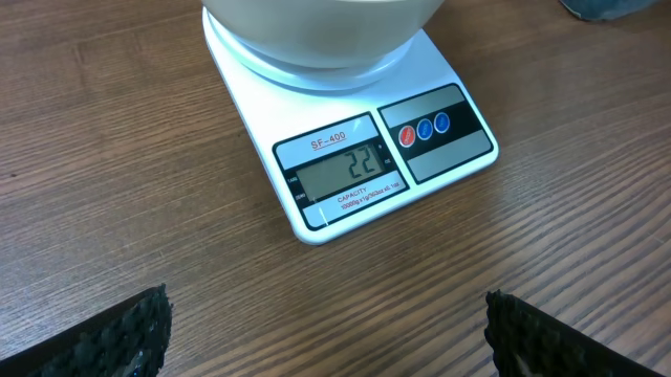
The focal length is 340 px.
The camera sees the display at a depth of eight inches.
